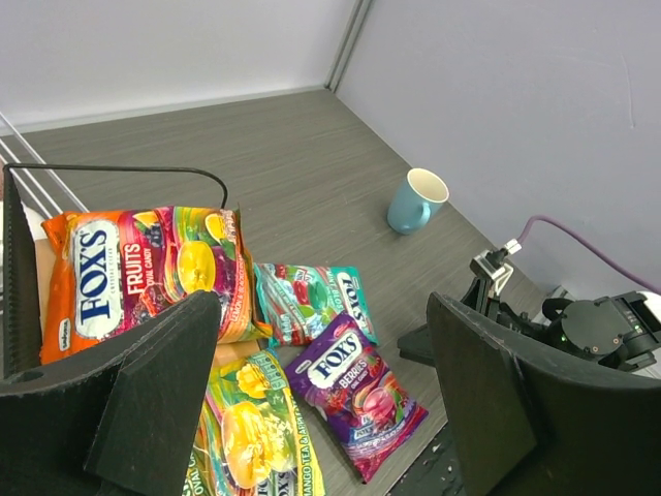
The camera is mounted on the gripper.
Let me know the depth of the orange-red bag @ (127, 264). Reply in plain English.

The distance between the lens and the orange-red bag is 30.3 centimetres.

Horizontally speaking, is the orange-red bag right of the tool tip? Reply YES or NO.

NO

